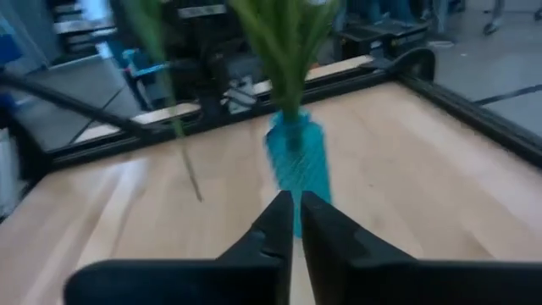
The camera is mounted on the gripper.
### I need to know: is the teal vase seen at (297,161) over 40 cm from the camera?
Nope.

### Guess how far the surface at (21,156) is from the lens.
Roughly 50 cm.

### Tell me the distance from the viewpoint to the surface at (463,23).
Roughly 328 cm.

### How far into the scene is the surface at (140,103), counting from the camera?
Roughly 260 cm.

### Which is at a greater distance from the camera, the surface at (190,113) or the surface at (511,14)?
The surface at (511,14).

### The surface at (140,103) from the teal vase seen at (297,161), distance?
Roughly 274 cm.

